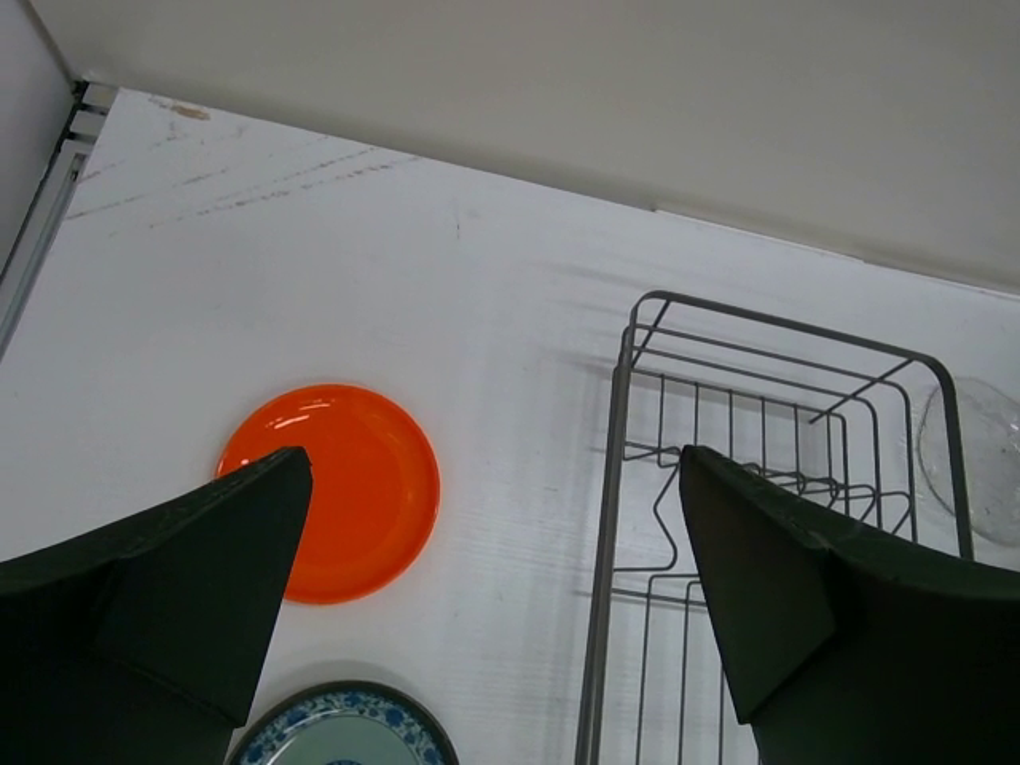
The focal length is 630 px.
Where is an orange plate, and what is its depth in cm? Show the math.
Location: (373, 509)
Edges: (286, 394), (392, 579)
Size in pixels = √((392 − 286)² + (579 − 394)²) = 213 px
Real size ≈ 15.3 cm
Depth = focal length × real size ÷ size in pixels = 630 × 15.3 ÷ 213 = 45.3 cm
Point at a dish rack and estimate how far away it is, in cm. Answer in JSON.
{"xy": [808, 405], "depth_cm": 55.0}
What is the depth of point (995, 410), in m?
0.594
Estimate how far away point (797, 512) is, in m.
0.097
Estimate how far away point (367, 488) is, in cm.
44.8
